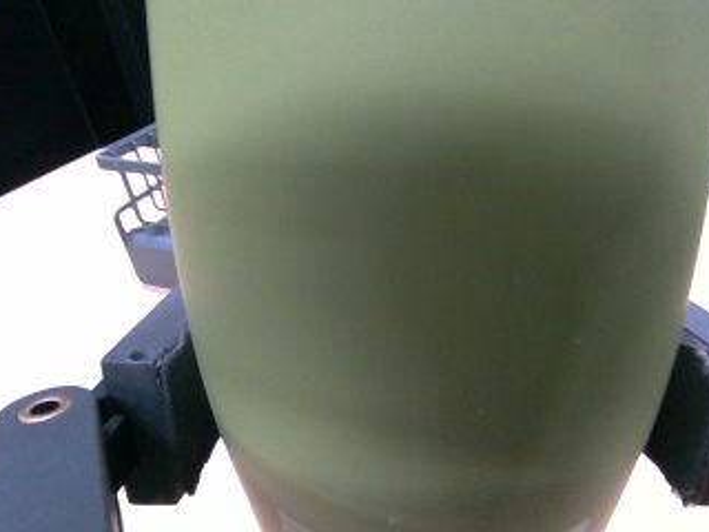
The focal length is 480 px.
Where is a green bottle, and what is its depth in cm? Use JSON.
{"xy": [439, 256], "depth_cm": 4.7}
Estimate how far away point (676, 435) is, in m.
0.074
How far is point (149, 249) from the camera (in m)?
0.349
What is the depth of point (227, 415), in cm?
6.8
